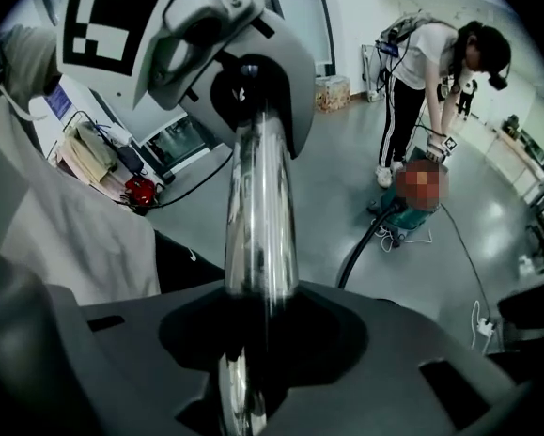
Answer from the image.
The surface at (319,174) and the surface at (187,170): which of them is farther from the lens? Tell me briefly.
The surface at (187,170), by depth.
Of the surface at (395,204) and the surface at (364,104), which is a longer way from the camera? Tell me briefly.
The surface at (364,104) is farther.
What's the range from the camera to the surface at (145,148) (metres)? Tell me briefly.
The depth is 1.58 metres.
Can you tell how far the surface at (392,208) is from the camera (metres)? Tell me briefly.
Approximately 0.64 metres.
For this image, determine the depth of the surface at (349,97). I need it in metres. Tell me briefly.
Maybe 1.87 metres.
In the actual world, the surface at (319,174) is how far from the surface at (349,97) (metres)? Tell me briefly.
The distance is about 2.05 metres.
